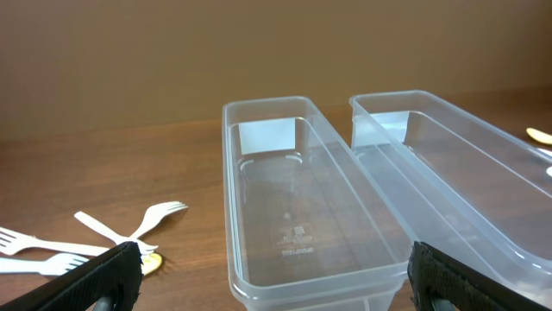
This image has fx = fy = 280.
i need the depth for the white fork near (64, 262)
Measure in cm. Roughly 28.8 cm.
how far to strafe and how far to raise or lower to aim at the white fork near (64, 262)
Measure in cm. 22.1 cm left, then 15.4 cm down.
